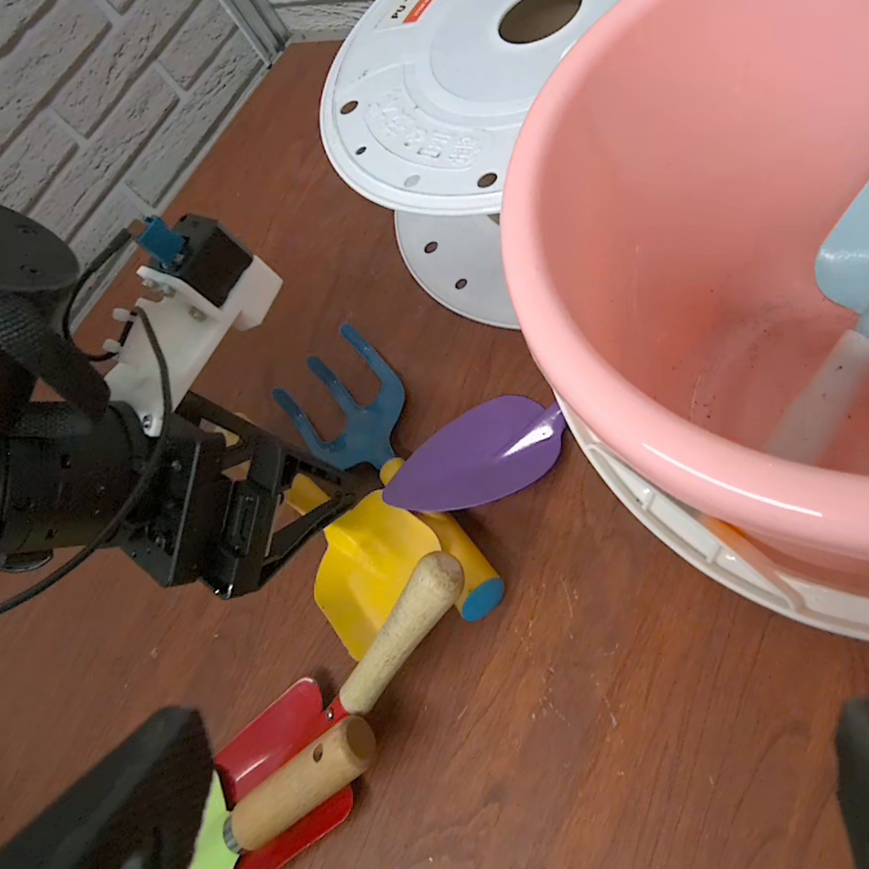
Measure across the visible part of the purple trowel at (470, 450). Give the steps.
Real span ~ 5.2 cm
Opposite edges: (455, 419), (495, 499)
Span in pixels = sqrt((495 - 455)**2 + (499 - 419)**2) = 89 px
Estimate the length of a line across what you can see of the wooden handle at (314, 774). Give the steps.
Real span ~ 8.6 cm
Opposite edges: (225, 842), (372, 731)
Span in pixels = sqrt((372 - 225)**2 + (842 - 731)**2) = 184 px
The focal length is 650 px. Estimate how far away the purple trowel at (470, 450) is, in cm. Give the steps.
Distance from the camera = focal length * real span / span in pixels = 650 * 5.2 / 89 = 38.0 cm
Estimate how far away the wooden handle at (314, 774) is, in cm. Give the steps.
Distance from the camera = focal length * real span / span in pixels = 650 * 8.6 / 184 = 30.4 cm
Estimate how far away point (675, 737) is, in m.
0.28
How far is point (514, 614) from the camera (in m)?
0.33
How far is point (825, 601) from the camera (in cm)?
18.4
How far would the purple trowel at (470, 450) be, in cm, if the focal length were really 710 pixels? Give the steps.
Distance from the camera = focal length * real span / span in pixels = 710 * 5.2 / 89 = 41.5 cm
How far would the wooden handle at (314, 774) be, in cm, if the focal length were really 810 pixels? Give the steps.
Distance from the camera = focal length * real span / span in pixels = 810 * 8.6 / 184 = 37.9 cm
